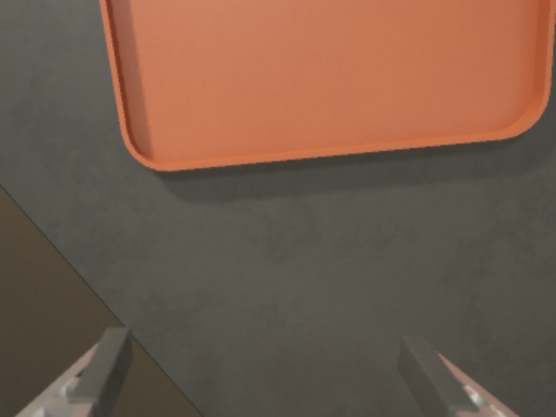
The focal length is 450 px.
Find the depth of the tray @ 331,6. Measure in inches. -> 7.5
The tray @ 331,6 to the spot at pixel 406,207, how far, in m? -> 0.096
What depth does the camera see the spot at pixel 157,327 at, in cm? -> 22.7
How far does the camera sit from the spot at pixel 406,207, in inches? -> 8.6
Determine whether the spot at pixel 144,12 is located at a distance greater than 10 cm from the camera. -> Yes.
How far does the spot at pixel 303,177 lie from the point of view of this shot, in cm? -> 21.1
